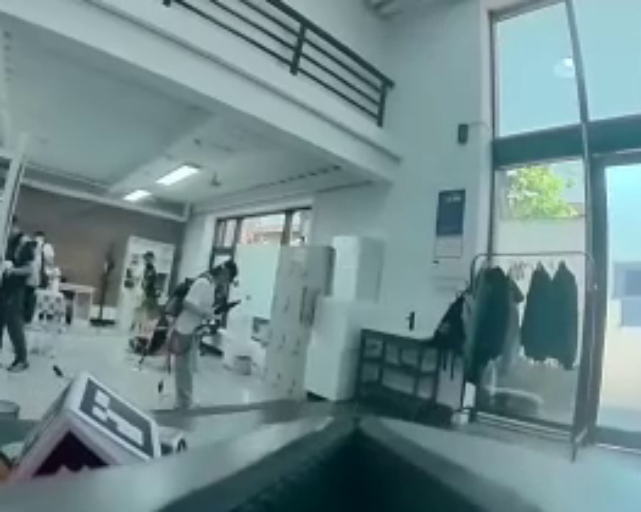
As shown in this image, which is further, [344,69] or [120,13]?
[344,69]

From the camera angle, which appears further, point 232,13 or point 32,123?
point 32,123

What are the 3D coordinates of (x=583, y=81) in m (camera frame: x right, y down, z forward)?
(2.193, -1.454, 2.427)

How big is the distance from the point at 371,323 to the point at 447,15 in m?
3.25

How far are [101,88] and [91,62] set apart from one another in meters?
0.93

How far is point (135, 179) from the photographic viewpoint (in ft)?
15.29

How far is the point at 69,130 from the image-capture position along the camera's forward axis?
12.279ft

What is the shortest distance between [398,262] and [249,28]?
2435mm

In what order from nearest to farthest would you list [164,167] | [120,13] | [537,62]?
[120,13] < [537,62] < [164,167]

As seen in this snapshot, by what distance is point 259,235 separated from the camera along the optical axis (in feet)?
18.20

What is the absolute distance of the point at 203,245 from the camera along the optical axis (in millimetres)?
6015

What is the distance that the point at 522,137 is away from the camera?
2.79m

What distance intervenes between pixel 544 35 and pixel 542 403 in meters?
3.26

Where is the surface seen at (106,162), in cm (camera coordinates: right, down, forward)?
(-299.3, -125.2, 470.3)

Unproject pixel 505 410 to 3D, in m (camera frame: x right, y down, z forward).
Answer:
(1.448, 1.263, 2.620)

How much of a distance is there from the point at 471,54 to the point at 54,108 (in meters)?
4.20

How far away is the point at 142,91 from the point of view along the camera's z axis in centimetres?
283.3

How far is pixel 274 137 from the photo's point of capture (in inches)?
112.96

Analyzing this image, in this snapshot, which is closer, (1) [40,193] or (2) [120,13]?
(2) [120,13]

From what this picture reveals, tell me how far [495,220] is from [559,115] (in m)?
1.07

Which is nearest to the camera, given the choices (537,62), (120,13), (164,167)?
(120,13)

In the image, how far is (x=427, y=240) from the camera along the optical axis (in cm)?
314.4

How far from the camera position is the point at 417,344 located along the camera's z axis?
2875 mm
